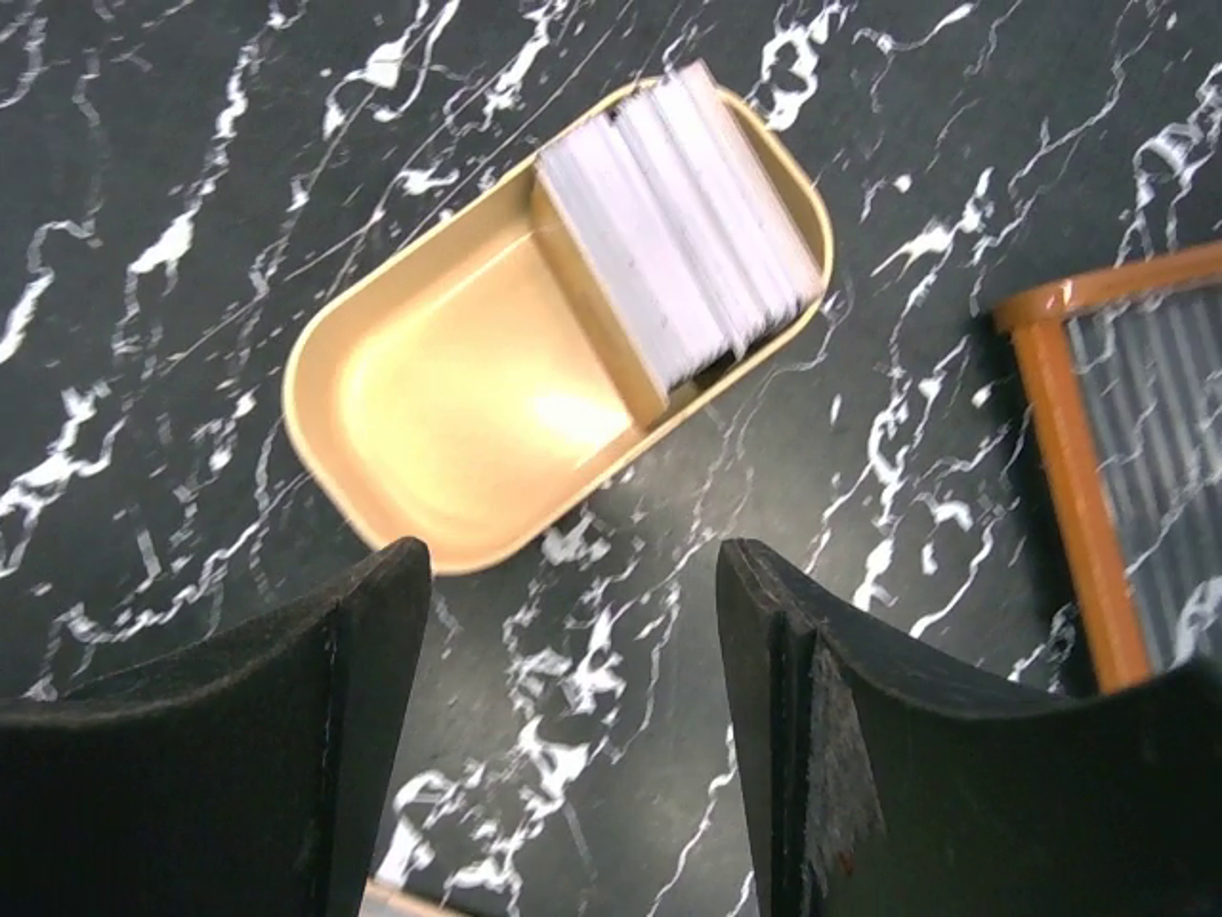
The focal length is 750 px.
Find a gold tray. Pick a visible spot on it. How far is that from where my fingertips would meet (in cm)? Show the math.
Where the fingertips would meet: at (571, 550), depth ≈ 14.9 cm
Gold tray: at (455, 415), depth ≈ 28.4 cm
Forward = object depth - fingertip depth = 28.4 - 14.9 = 13.5 cm
Right of the fingertips ≈ -5.1 cm
Down from the fingertips ≈ -3.6 cm
Total distance = √(forward² + right² + down²) = √(13.5² + (-5.1)² + (-3.6)²) = 14.9 cm
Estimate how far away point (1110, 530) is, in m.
0.273
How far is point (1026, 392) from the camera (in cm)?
29.8
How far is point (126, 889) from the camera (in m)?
0.057
